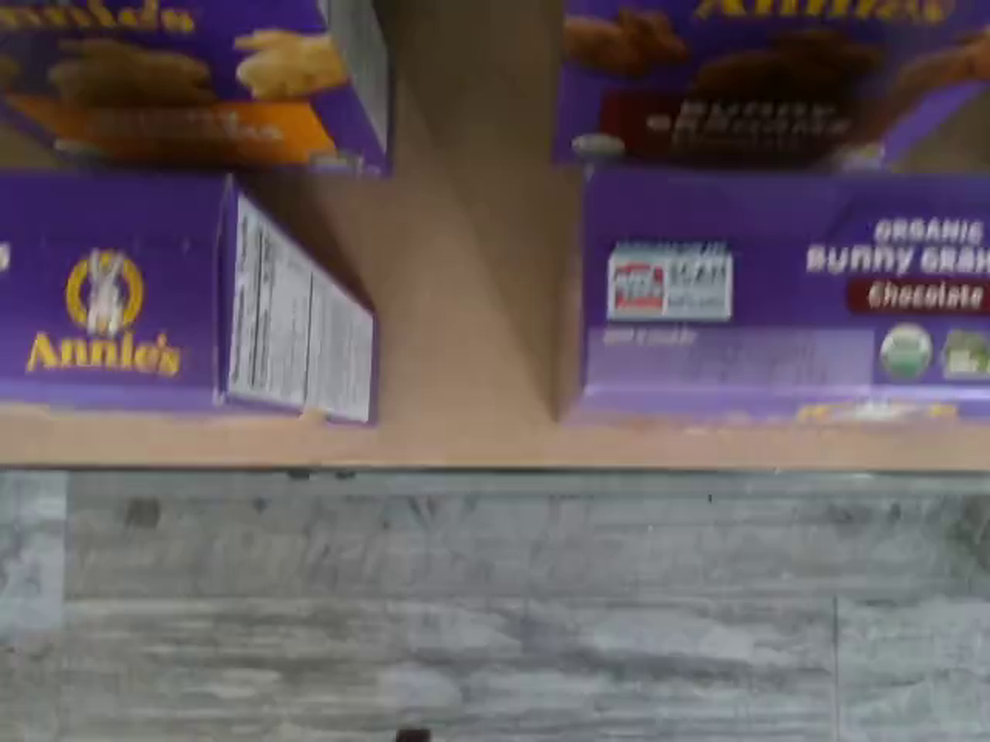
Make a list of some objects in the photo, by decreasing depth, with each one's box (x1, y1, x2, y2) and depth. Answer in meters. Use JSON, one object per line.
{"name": "purple cracker box", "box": [554, 0, 990, 170], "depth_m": 0.306}
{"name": "purple cracker box", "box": [0, 0, 391, 175], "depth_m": 0.299}
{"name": "purple cracker box", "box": [0, 173, 377, 424], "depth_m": 0.192}
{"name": "purple cracker box", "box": [568, 168, 990, 422], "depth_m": 0.187}

